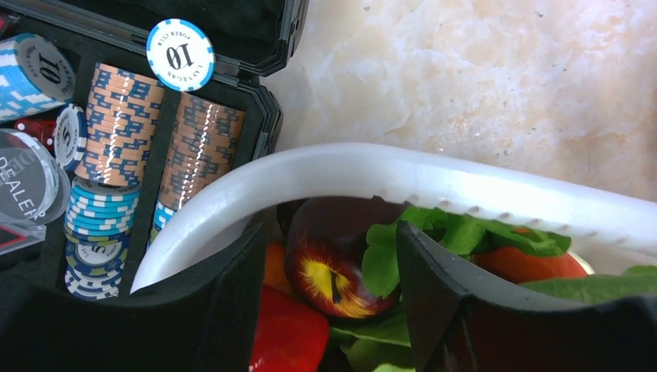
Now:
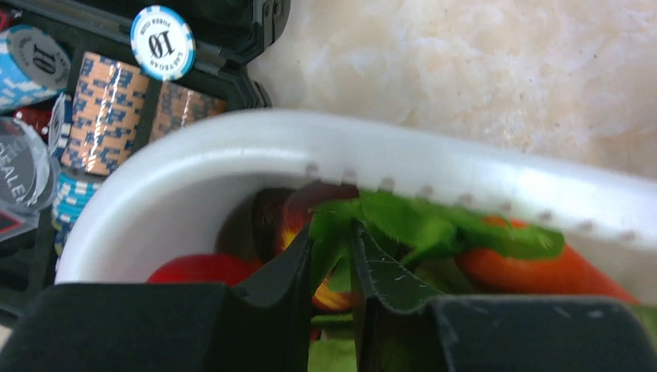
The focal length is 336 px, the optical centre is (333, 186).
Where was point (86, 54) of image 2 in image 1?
[100, 66]
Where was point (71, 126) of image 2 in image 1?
[87, 139]
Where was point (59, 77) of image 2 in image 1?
[64, 86]
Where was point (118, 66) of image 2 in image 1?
[136, 78]
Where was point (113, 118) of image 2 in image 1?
[131, 130]
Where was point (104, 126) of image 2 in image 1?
[122, 139]
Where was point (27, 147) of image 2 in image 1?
[36, 160]
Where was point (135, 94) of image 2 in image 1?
[152, 105]
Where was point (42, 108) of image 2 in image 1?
[45, 118]
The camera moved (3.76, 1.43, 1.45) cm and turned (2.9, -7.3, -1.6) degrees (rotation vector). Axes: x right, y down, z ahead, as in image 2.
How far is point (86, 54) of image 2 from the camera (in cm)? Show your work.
Match in image 1: (100, 66)
Lens distortion: small
Without the rotation = (100, 66) rotated by (-2.9, 7.3, 1.6) degrees = (164, 88)
Parallax in x = 164 - 86 = 78 px
Pixels from centre = 164 - 333 = -169 px
Depth = (focal length × move right - pixels from centre × move ahead) / parallax = (336 × 3.76 - (-169) × 1.45) / 78 = (1263.36 - (-245.05)) / 78 = 1508.41 / 78 = 19.3 cm
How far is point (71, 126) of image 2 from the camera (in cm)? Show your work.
Match in image 1: (87, 139)
Lens distortion: small
Without the rotation = (87, 139) rotated by (-2.9, 7.3, 1.6) degrees = (150, 154)
Parallax in x = 150 - 71 = 79 px
Pixels from centre = 150 - 333 = -183 px
Depth = (focal length × move right - pixels from centre × move ahead) / parallax = (336 × 3.76 - (-183) × 1.45) / 79 = (1263.36 - (-265.35)) / 79 = 1528.71 / 79 = 19.4 cm
